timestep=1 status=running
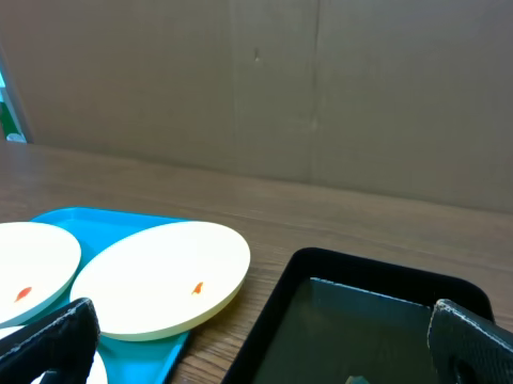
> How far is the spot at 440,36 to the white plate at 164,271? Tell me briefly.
Somewhere around 48 centimetres.
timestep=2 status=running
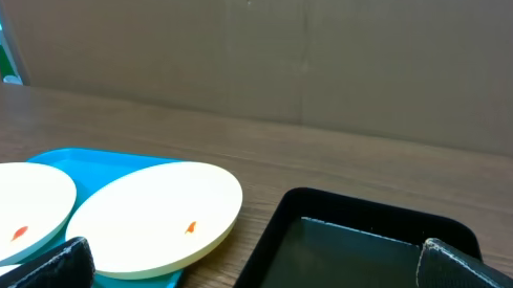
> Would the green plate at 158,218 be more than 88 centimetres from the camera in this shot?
No
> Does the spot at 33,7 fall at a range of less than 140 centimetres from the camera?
Yes
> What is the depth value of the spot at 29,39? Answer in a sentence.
The depth is 83 centimetres.
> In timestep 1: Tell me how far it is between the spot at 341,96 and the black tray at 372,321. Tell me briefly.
About 37 centimetres.
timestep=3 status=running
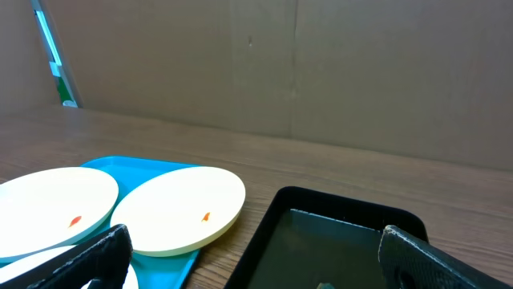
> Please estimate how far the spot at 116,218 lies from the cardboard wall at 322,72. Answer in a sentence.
It comes to 47 centimetres.
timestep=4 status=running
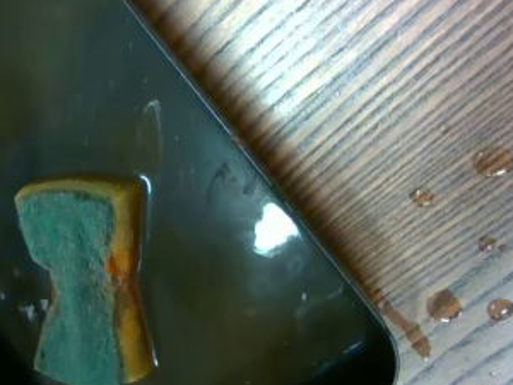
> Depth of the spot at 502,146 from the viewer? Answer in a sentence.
The spot at 502,146 sits about 22 centimetres away.
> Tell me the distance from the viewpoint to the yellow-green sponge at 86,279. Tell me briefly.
Estimated at 23 centimetres.
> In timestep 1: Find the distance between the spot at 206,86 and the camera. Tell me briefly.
About 65 centimetres.
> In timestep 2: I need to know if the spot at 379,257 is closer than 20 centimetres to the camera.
No
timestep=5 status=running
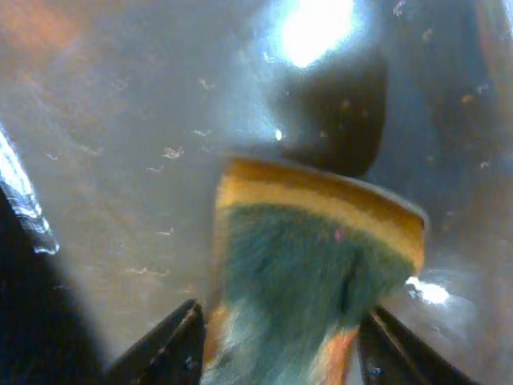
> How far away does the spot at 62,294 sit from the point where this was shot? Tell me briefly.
Approximately 13 centimetres.
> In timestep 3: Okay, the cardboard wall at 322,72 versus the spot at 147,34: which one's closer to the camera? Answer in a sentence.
It's the cardboard wall at 322,72.
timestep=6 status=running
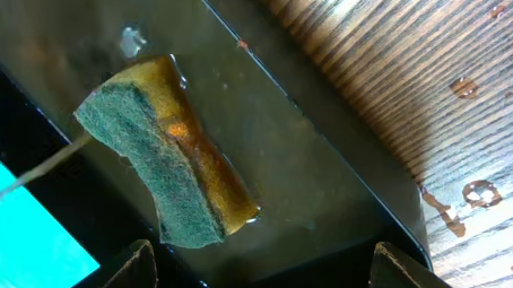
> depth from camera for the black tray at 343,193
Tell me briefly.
Roughly 17 centimetres.
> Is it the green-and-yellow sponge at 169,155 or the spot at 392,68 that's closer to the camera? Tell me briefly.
Should be the spot at 392,68.
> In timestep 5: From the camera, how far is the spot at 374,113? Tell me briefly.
About 9 centimetres.
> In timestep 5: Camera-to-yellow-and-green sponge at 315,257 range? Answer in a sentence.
The yellow-and-green sponge at 315,257 sits about 9 centimetres away.
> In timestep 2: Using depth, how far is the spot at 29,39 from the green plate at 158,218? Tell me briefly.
Around 73 centimetres, point to point.
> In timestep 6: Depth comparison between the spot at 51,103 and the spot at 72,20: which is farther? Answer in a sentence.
I'd go with the spot at 51,103.
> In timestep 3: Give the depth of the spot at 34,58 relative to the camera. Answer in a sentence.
I'd estimate 88 centimetres.
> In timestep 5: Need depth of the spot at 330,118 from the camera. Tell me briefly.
Roughly 10 centimetres from the viewpoint.
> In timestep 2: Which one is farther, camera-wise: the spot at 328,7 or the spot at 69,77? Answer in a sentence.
The spot at 69,77 is the farther one.
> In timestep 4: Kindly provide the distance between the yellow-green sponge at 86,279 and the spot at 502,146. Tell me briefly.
roughly 17 centimetres
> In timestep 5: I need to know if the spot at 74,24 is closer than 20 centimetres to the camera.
Yes
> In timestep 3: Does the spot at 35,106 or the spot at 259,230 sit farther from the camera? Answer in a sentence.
It's the spot at 35,106.
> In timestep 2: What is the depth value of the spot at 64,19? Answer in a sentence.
That's 75 centimetres.
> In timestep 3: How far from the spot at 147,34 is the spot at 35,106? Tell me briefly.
Looks like 55 centimetres.
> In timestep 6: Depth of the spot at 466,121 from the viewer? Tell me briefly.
Approximately 13 centimetres.
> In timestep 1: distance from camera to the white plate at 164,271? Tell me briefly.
Somewhere near 39 centimetres.
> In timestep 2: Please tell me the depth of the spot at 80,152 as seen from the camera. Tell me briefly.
Depth: 52 centimetres.
